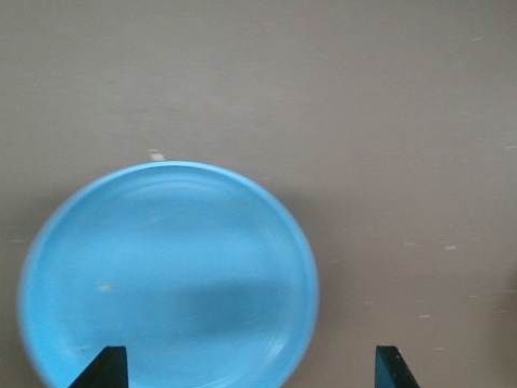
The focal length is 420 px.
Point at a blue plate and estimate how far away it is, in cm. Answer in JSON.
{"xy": [178, 262], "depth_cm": 30.8}
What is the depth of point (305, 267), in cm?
30.9
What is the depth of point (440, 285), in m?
0.364
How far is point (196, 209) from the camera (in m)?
0.304
